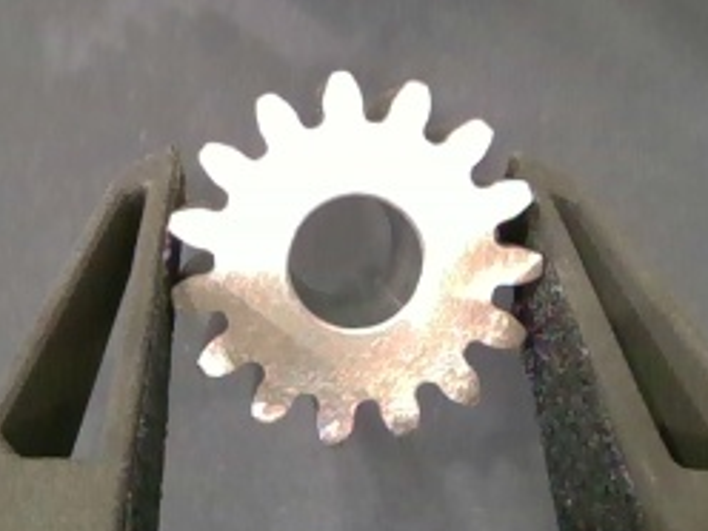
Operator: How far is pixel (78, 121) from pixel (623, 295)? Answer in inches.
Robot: 4.8 inches
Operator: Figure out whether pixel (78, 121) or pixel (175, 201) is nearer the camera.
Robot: pixel (175, 201)
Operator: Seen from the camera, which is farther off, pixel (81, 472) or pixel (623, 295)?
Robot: pixel (623, 295)
